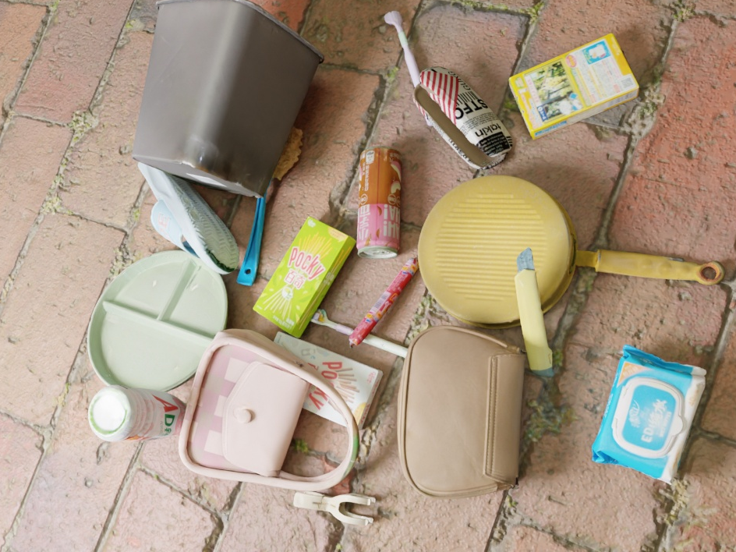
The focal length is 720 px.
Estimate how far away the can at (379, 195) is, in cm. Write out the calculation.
Opposite edges: (381, 146), (377, 258)
True size ≈ 15.3 cm
Size in the image = sqrt((381 - 377)^2 + (258 - 146)^2) = 112 px
Depth = focal length * true size / size in the image = 720 * 15.3 / 112 = 98.4 cm
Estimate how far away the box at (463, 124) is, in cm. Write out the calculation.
Opposite edges: (419, 74), (503, 160)
True size ≈ 16.3 cm
Size in the image = sqrt((503 - 419)^2 + (160 - 74)^2) = 120 px
Depth = focal length * true size / size in the image = 720 * 16.3 / 120 = 97.8 cm
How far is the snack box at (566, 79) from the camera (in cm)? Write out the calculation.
Opposite edges: (519, 112), (628, 64)
True size ≈ 15.5 cm
Size in the image = sqrt((628 - 519)^2 + (112 - 64)^2) = 119 px
Depth = focal length * true size / size in the image = 720 * 15.5 / 119 = 93.8 cm
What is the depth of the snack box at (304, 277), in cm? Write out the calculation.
Opposite edges: (332, 227), (274, 324)
True size ≈ 15.8 cm
Size in the image = sqrt((332 - 274)^2 + (324 - 227)^2) = 113 px
Depth = focal length * true size / size in the image = 720 * 15.8 / 113 = 100.7 cm
